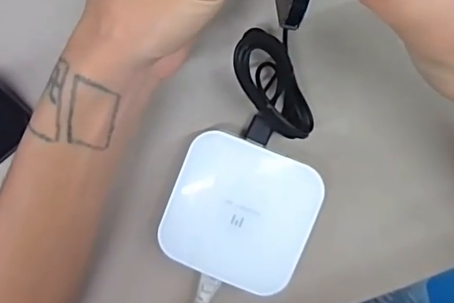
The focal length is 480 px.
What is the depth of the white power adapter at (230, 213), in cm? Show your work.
Edge pixels: (173, 185), (308, 239)
Physical size ≈ 9.5 cm
Size in pixels = √((308 − 173)² + (239 − 185)²) = 145 px
Distance from the camera = focal length × physical size ÷ size in pixels = 480 × 9.5 ÷ 145 = 31.4 cm
